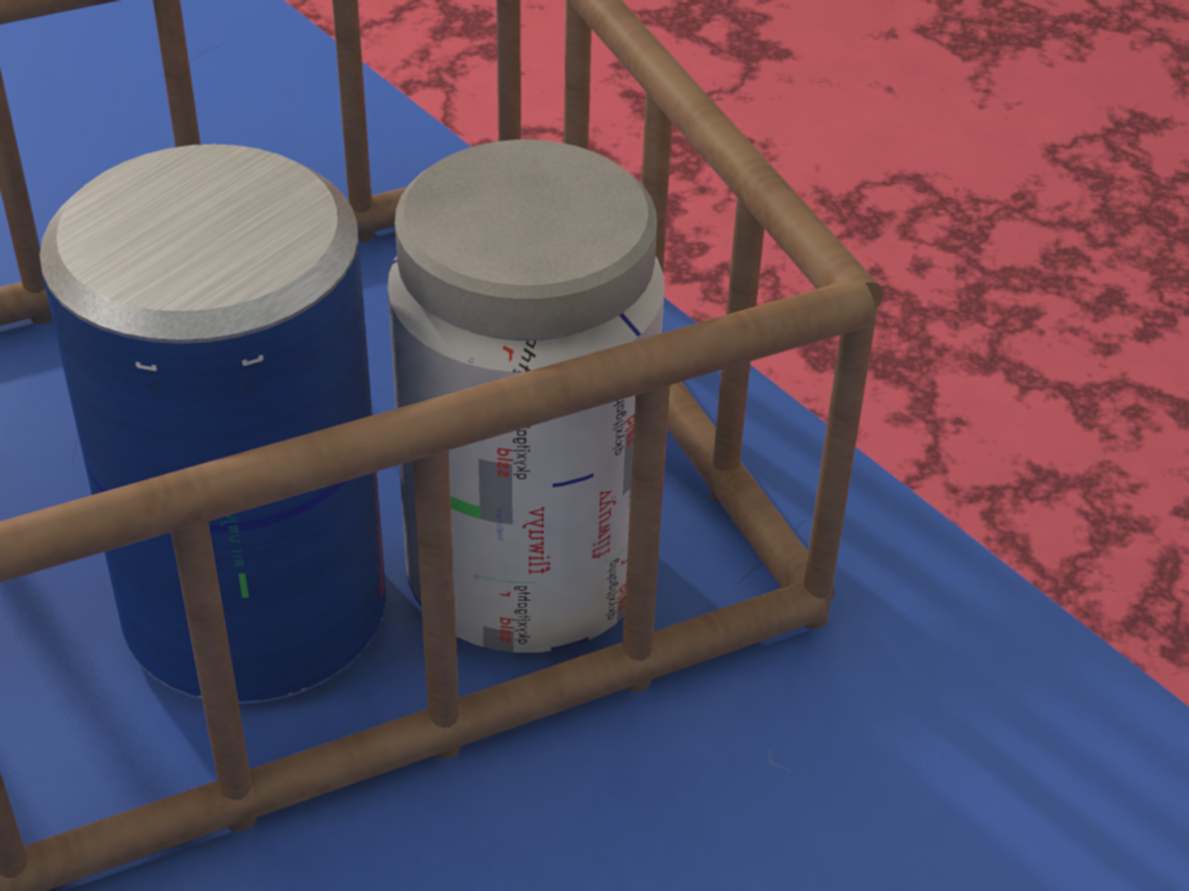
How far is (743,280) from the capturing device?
461 millimetres

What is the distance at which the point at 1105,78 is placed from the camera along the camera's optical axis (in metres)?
2.125

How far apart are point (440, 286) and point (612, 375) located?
4.2 centimetres

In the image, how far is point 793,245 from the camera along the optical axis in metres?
0.424

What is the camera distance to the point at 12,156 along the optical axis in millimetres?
522

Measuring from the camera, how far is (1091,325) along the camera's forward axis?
71.16 inches

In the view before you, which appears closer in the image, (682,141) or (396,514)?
(396,514)

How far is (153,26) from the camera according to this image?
68.4cm

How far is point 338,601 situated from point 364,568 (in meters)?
0.010

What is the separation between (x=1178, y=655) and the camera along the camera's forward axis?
4.949 feet

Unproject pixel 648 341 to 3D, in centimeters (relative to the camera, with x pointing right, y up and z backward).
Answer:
(1.1, 2.2, -39.4)

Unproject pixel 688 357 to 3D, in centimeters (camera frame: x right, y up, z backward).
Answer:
(1.9, 1.8, -39.4)

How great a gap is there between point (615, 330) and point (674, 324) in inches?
6.31

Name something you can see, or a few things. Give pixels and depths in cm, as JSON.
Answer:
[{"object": "can", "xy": [214, 365], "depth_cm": 38.2}]

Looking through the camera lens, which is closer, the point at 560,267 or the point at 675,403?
the point at 560,267

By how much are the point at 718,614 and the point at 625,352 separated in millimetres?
101

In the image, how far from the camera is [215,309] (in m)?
0.377

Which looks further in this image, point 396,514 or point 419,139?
point 419,139
